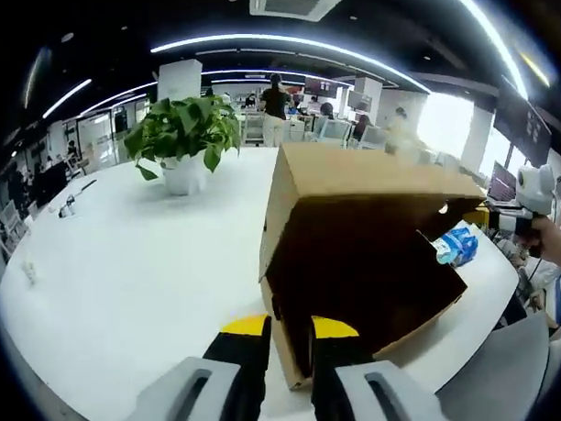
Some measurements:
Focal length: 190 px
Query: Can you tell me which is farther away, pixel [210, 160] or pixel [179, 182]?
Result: pixel [179, 182]
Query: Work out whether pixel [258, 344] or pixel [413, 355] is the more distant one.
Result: pixel [413, 355]
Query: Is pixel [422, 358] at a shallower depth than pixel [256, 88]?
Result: yes
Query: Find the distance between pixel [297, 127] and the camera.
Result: 292.9 centimetres
